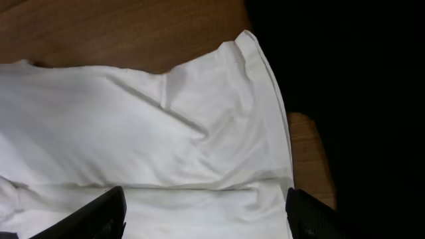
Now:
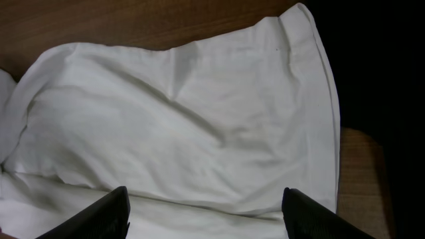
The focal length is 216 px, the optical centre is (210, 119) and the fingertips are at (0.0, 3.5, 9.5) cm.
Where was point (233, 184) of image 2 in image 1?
[215, 168]
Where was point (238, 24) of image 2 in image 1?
[207, 49]
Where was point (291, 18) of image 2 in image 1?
[242, 40]
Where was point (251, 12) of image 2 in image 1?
[216, 38]
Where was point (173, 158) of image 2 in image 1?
[168, 153]
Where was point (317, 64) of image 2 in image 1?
[263, 68]
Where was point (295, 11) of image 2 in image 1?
[244, 35]
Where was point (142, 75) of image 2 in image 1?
[143, 89]
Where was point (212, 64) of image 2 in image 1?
[193, 79]
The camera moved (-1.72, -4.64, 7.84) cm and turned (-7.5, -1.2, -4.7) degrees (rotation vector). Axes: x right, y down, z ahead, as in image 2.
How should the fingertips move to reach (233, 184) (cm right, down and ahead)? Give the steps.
Same point in image 1: (215, 168)
Lens distortion: small
Without the rotation = (215, 168) rotated by (7.5, 1.2, 4.7) degrees = (217, 139)
Shift in y = 139 - 184 = -45 px
Pixels from centre = 139 - 119 = 20 px
Depth = (focal length · move down - pixels from centre · move ahead) / shift = (216 · (-4.64) - 20 · 7.84) / (-45) = (-1002.24 - 156.8) / (-45) = -1159.04 / (-45) = 25.8 cm
Right of the camera = (x - centre x) · depth / focal length = (233 - 210) · 25.8 / 216 = 2.7 cm
Down from the camera = (y - centre y) · depth / focal length = (184 - 119) · 25.8 / 216 = 7.8 cm
From the fingertips = (right, down, depth) - fingertips = (2.7, 7.8, 25.8) - (0.0, 3.5, 9.5) = (2.7, 4.3, 16.3) cm
Would closing now pinch that exact spot? no
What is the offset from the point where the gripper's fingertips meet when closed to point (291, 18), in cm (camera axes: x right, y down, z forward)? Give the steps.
Same point in image 1: (242, 40)
Lens distortion: small
Without the rotation = (242, 40) rotated by (7.5, 1.2, 4.7) degrees = (257, 9)
Shift in x = 257 - 291 = -34 px
Pixels from centre = 257 - 210 = 47 px
Depth = (focal length · move right - pixels from centre · move ahead) / shift = (216 · (-1.72) - 47 · 7.84) / (-34) = (-371.52 - 368.48) / (-34) = -740 / (-34) = 21.8 cm
Right of the camera = (x - centre x) · depth / focal length = (291 - 210) · 21.8 / 216 = 8.2 cm
Down from the camera = (y - centre y) · depth / focal length = (18 - 119) · 21.8 / 216 = -10.2 cm
From the fingertips = (right, down, depth) - fingertips = (8.2, -10.2, 21.8) - (0.0, 3.5, 9.5) = (8.2, -13.7, 12.3) cm
Would closing now pinch that exact spot? no
